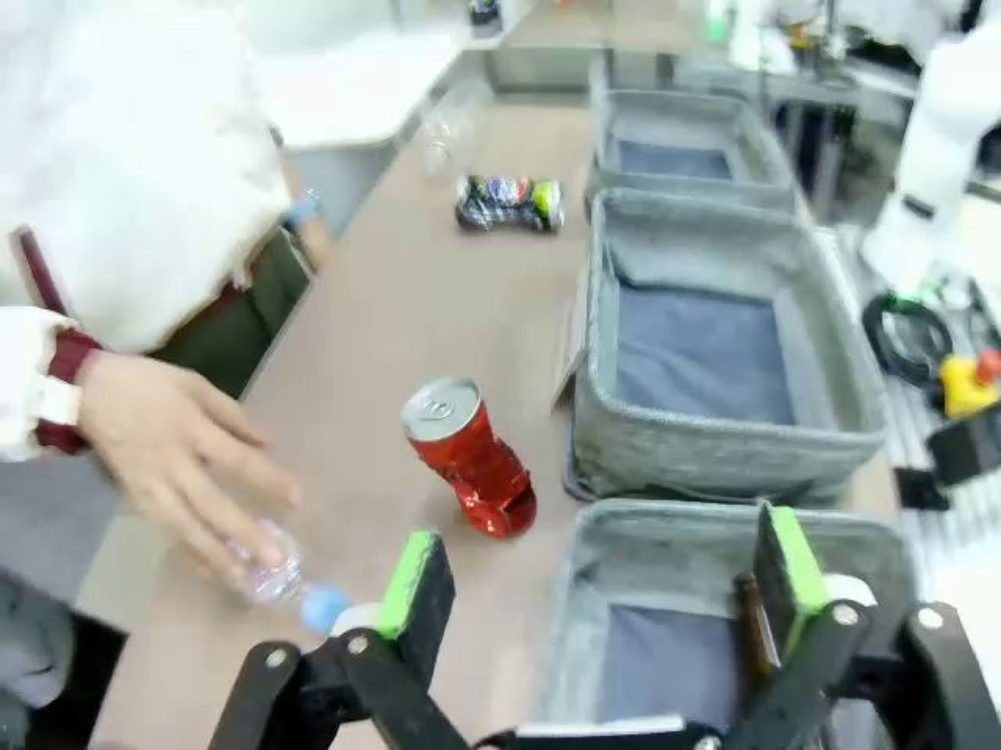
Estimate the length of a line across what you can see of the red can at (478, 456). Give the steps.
Real span: about 4.4 cm
Opposite edges: (443, 478), (503, 442)
Span in the image = sqrt((503 - 443)^2 + (478 - 442)^2) = 70 px
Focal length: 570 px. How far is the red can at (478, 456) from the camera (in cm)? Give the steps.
Depth = focal length * real span / span in the image = 570 * 4.4 / 70 = 35.8 cm
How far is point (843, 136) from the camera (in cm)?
148.8
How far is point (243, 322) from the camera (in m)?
0.57
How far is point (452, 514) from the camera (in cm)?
41.8
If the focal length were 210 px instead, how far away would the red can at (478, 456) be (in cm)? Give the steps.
Depth = focal length * real span / span in the image = 210 * 4.4 / 70 = 13.2 cm
